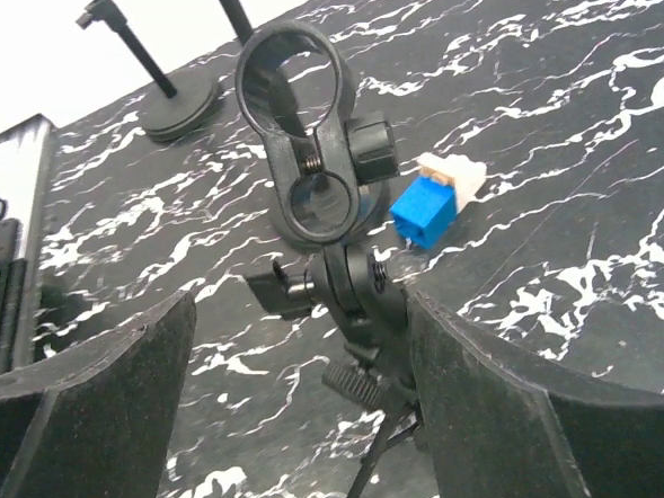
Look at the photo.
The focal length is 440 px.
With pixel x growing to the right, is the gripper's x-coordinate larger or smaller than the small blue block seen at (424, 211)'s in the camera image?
Smaller.
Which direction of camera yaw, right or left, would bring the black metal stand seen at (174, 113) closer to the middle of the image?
Left.
